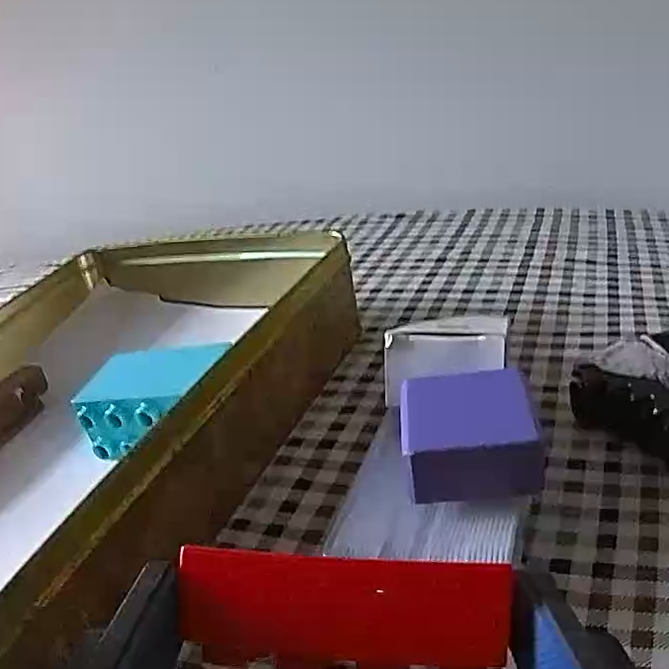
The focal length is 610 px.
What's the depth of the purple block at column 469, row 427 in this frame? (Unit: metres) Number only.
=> 0.162
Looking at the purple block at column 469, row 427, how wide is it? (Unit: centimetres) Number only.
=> 3.7
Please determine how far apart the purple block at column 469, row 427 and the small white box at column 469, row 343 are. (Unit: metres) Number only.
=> 0.039
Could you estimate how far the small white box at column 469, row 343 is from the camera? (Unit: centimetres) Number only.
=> 19.0
